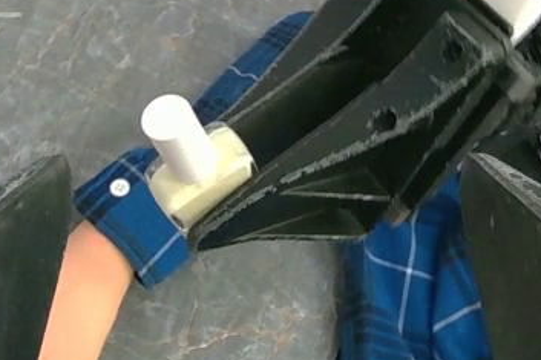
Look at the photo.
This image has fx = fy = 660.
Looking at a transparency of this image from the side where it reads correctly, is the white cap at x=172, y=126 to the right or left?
left

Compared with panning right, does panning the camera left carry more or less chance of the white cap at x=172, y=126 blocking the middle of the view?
more

